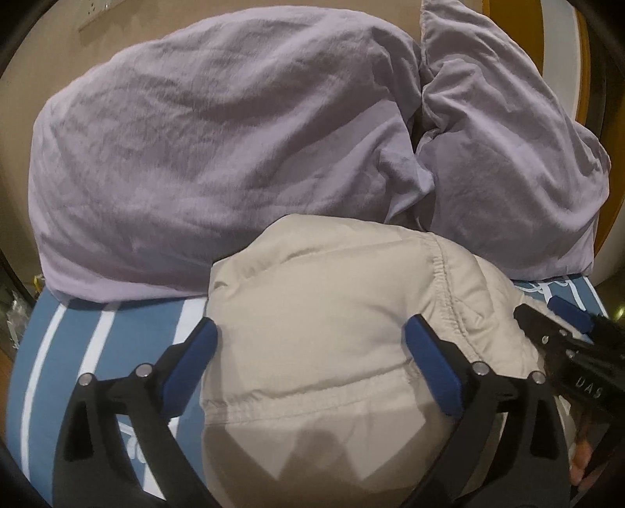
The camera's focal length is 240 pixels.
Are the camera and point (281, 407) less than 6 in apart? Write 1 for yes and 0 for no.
1

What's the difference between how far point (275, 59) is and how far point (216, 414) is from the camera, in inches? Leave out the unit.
2.4

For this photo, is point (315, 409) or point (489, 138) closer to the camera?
point (315, 409)

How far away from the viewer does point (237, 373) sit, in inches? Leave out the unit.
3.8

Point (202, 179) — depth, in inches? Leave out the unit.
7.3

